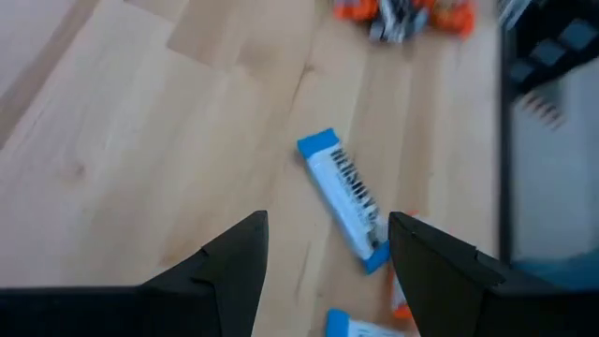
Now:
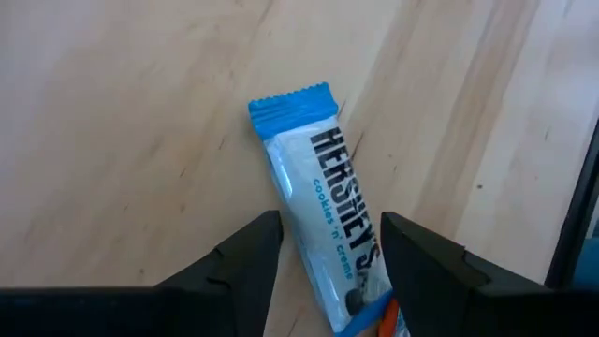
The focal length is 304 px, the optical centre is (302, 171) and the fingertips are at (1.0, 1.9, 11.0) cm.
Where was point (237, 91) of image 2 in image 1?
[287, 139]
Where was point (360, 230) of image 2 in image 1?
[367, 199]
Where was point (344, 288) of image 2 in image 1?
[363, 230]
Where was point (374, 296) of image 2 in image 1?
[382, 239]
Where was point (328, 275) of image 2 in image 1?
[351, 222]
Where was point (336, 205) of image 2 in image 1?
[350, 186]
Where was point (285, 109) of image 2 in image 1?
[314, 142]
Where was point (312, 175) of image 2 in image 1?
[334, 171]
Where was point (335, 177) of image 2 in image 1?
[347, 172]
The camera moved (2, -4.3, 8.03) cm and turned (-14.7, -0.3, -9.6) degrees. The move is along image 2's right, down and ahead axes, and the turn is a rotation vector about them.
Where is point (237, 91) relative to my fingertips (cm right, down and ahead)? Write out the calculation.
In image 1: (287, 139)
Lens distortion: small
Corrected for the turn = (287, 139) rotated by (14.7, 0.3, 9.6) degrees = (300, 54)
Shift in x = 300 - 237 = 63 px
Pixels from centre = 300 - 302 = -2 px
Depth = (focal length * move right - pixels from centre * move ahead) / shift = (304 * 2 - (-2) * 8.03) / 63 = (608 - (-16.06)) / 63 = 624.06 / 63 = 9.9 cm
Right of the camera = (x - centre x) * depth / focal length = (237 - 302) * 9.9 / 304 = -2.1 cm
Down from the camera = (y - centre y) * depth / focal length = (91 - 171) * 9.9 / 304 = -2.6 cm
Offset = (right, down, depth) - fingertips = (-2.1, -2.6, 9.9) - (1.0, 1.9, 11.0) = (-3.1, -4.5, -1.1) cm
Between the fingers? no
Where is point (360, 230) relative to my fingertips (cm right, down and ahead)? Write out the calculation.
In image 1: (367, 199)
Lens distortion: small
Corrected for the turn = (367, 199) rotated by (14.7, 0.3, 9.6) degrees = (370, 132)
Shift in y = 132 - 230 = -98 px
Pixels from centre = 132 - 171 = -39 px
Depth = (focal length * move down - pixels from centre * move ahead) / shift = (304 * (-4.3) - (-39) * 8.03) / (-98) = (-1307.2 - (-313.17)) / (-98) = -994.03 / (-98) = 10.1 cm
Right of the camera = (x - centre x) * depth / focal length = (360 - 302) * 10.1 / 304 = 1.9 cm
Down from the camera = (y - centre y) * depth / focal length = (230 - 171) * 10.1 / 304 = 2.0 cm
Offset = (right, down, depth) - fingertips = (1.9, 2.0, 10.1) - (1.0, 1.9, 11.0) = (0.9, 0.1, -0.9) cm
Between the fingers? yes
